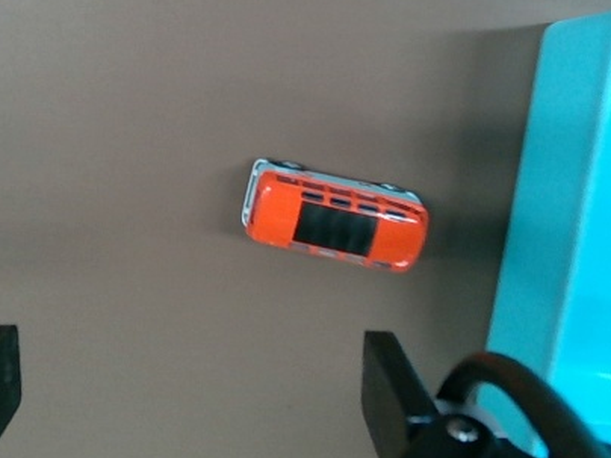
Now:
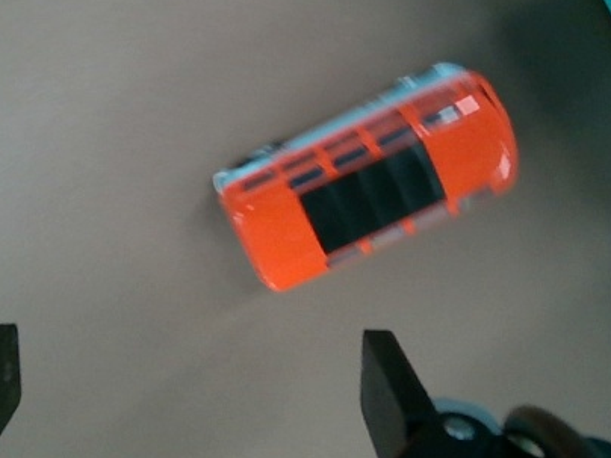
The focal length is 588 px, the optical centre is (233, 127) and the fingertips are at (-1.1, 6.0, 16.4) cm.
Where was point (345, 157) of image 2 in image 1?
[337, 200]
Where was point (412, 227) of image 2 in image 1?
[341, 256]
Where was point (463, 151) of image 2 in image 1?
[392, 240]
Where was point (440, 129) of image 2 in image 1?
[390, 221]
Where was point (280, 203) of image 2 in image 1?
[291, 198]
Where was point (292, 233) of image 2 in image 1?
[285, 216]
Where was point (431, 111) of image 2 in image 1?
[393, 210]
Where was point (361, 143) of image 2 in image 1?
[349, 200]
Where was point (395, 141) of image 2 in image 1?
[366, 211]
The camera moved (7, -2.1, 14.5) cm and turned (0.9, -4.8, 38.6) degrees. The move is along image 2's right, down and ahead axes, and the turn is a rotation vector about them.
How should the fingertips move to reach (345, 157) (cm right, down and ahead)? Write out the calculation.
Same point in image 1: (337, 200)
Lens distortion: small
With the camera's turn undone = (337, 200) rotated by (-0.9, 4.8, -38.6) degrees = (412, 111)
Parallax in x = 412 - 345 = 67 px
Pixels from centre = 412 - 233 = 179 px
Depth = (focal length · move right - pixels from centre · move ahead) / parallax = (588 · 7 - 179 · 14.5) / 67 = (4116 - 2595.5) / 67 = 1520.5 / 67 = 22.7 cm
Right of the camera = (x - centre x) · depth / focal length = (345 - 233) · 22.7 / 588 = 4.3 cm
Down from the camera = (y - centre y) · depth / focal length = (157 - 127) · 22.7 / 588 = 1.2 cm
Offset = (right, down, depth) - fingertips = (4.3, 1.2, 22.7) - (-1.1, 6.0, 16.4) = (5.4, -4.8, 6.3) cm
Between the fingers? no
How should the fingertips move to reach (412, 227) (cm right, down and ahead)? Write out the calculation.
Same point in image 1: (341, 256)
Lens distortion: small
With the camera's turn undone = (341, 256) rotated by (-0.9, 4.8, -38.6) degrees = (452, 154)
Parallax in y = 154 - 227 = -73 px
Pixels from centre = 154 - 127 = 27 px
Depth = (focal length · move down - pixels from centre · move ahead) / parallax = (588 · (-2.1) - 27 · 14.5) / (-73) = (-1234.8 - 391.5) / (-73) = -1626.3 / (-73) = 22.3 cm
Right of the camera = (x - centre x) · depth / focal length = (412 - 233) · 22.3 / 588 = 6.8 cm
Down from the camera = (y - centre y) · depth / focal length = (227 - 127) · 22.3 / 588 = 3.8 cm
Offset = (right, down, depth) - fingertips = (6.8, 3.8, 22.3) - (-1.1, 6.0, 16.4) = (7.9, -2.2, 5.9) cm
Between the fingers? no
